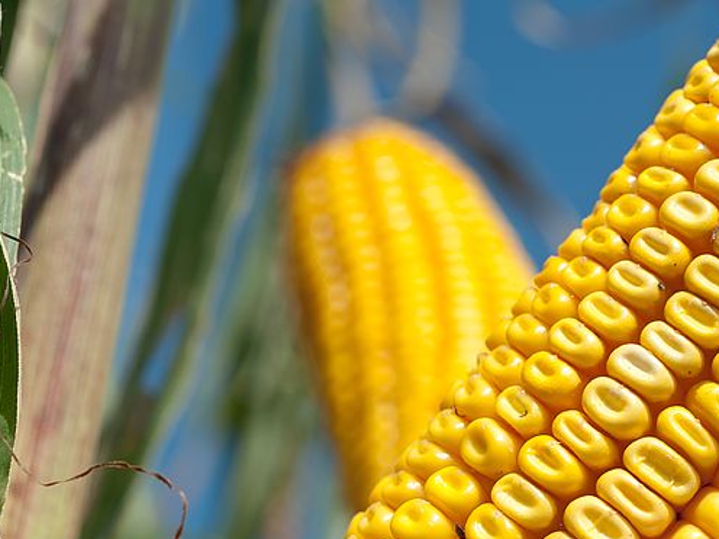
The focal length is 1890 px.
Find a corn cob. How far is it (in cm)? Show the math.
Pixel: (393, 284)
Opposite edges: (364, 504), (402, 125)
Apparent span = sqrt((402 - 364)^2 + (504 - 125)^2) = 381 px
Real span: about 7.5 cm
Distance = focal length * real span / apparent span = 1890 * 7.5 / 381 = 37.2 cm
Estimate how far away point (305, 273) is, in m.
0.387
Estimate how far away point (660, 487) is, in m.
0.215
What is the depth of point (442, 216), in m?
0.378
